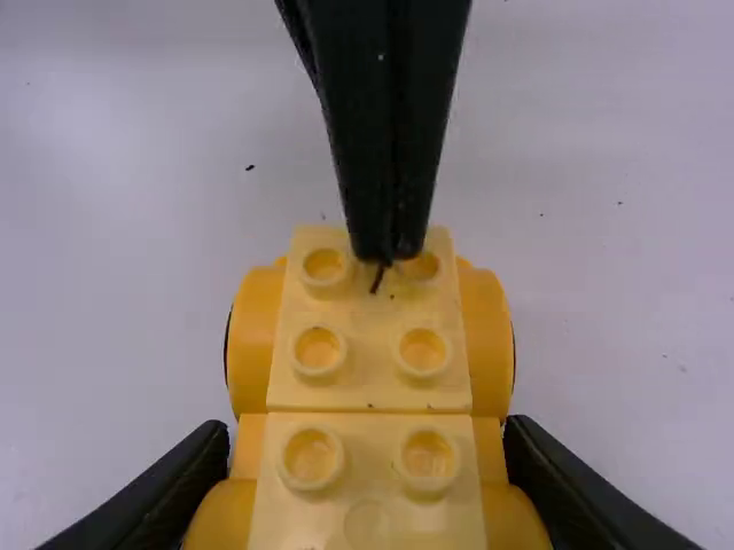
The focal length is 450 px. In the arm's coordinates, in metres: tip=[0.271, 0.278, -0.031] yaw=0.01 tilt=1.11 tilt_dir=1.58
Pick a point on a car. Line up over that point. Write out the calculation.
Car: pixel (369, 345)
Spot straight below the gripper: (371, 445)
Offset right in the picture ≈ 0.000 m
Offset up in the picture ≈ 0.005 m
Picture right, in the arm's axes = (cos(yaw), sin(yaw)) = (cos(0.01), sin(0.01)) = (1.000, 0.010)
Picture up, in the arm's axes = (-sin(yaw), cos(yaw)) = (-0.010, 1.000)
Move = offset right * picture right + offset up * picture up = 0.000 * (1.000, 0.010) + 0.005 * (-0.010, 1.000) = (0.000, 0.005) m
Target = tip + move = (0.271, 0.278) + (0.000, 0.005) = (0.271, 0.283) m
Length of the move = sqrt(0.000^2 + 0.005^2) = 0.005 m
Already lined up (within 0.02 m)? 0.005 < 0.02, so yes
